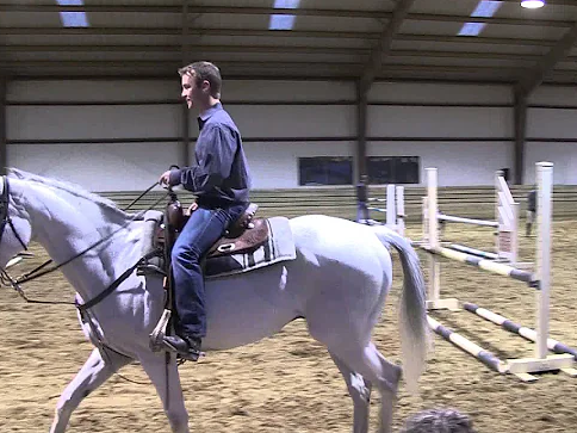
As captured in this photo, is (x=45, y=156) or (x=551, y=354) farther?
(x=45, y=156)

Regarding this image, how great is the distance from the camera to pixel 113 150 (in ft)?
60.3

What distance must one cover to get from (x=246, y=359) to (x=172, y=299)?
2.35m

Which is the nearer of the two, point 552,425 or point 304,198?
point 552,425

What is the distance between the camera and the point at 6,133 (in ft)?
58.6

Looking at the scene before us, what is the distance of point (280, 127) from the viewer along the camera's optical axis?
19037mm

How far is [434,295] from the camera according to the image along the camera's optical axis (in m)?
6.81

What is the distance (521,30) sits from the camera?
17.3 meters

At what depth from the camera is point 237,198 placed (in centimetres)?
303

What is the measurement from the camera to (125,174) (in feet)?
60.8

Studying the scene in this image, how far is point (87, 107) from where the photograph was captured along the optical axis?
18169 mm

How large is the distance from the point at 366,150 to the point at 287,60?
385 centimetres

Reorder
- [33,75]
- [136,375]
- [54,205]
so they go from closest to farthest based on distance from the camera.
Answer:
[54,205]
[136,375]
[33,75]

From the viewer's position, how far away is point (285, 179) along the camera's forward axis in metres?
19.2

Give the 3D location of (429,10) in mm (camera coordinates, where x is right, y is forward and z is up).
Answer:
(3811, 15962, 5558)

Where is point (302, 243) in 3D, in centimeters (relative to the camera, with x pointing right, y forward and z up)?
(8, 327, -15)

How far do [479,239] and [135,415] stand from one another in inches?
414

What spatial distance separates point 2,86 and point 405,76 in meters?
12.3

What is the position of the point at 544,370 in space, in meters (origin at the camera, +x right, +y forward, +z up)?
(2.00, 4.59, -1.20)

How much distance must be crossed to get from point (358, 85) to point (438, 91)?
285 cm

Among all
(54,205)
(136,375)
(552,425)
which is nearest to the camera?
(54,205)

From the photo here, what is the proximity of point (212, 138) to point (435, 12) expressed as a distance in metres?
14.9
